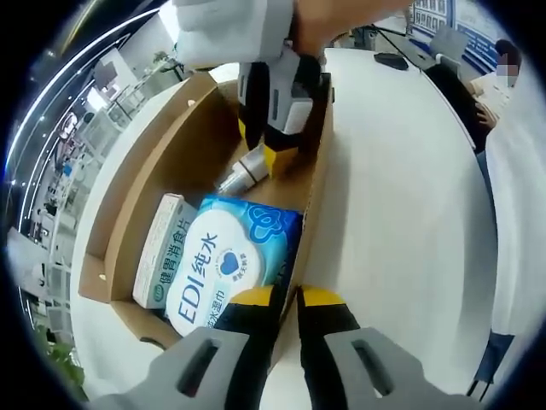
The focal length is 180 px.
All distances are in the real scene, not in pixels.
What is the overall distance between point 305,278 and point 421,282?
12.2cm

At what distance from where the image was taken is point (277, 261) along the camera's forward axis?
12.2 centimetres

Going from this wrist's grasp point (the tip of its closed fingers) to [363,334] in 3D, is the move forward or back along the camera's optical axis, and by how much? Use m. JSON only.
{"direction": "back", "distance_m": 0.070}

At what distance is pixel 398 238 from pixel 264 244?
134 mm

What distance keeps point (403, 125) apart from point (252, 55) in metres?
0.246

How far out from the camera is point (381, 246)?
0.156 metres

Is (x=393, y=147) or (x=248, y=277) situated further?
(x=393, y=147)

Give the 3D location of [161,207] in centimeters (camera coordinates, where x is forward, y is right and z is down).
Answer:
(15.0, -12.1, 0.1)

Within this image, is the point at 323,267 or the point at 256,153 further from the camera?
the point at 256,153

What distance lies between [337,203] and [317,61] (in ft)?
0.455

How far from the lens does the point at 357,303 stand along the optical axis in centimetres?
14.0

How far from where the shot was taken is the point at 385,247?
0.155 m

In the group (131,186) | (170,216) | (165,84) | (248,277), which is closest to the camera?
(248,277)

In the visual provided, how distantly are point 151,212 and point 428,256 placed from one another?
0.289 metres

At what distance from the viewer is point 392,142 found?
0.204 metres

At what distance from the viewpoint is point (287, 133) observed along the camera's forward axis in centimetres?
13.6

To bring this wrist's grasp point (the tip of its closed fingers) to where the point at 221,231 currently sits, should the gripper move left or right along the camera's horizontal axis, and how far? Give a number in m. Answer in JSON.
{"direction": "left", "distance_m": 0.044}

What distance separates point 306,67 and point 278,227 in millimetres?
115

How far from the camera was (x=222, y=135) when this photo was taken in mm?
227

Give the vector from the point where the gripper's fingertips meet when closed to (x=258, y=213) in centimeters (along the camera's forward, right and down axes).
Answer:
(1.6, -1.8, -4.5)

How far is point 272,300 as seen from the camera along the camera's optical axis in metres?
0.090

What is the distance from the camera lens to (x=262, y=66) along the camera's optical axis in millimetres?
127

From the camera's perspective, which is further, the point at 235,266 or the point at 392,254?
the point at 392,254

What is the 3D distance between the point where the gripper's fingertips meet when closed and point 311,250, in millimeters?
56

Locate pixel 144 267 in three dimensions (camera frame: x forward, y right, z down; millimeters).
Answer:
(126, -132, 58)

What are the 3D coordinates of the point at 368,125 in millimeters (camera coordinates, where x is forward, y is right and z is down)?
(224, 124, -119)

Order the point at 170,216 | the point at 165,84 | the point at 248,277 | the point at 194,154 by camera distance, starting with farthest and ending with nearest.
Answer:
the point at 165,84 > the point at 194,154 > the point at 170,216 > the point at 248,277
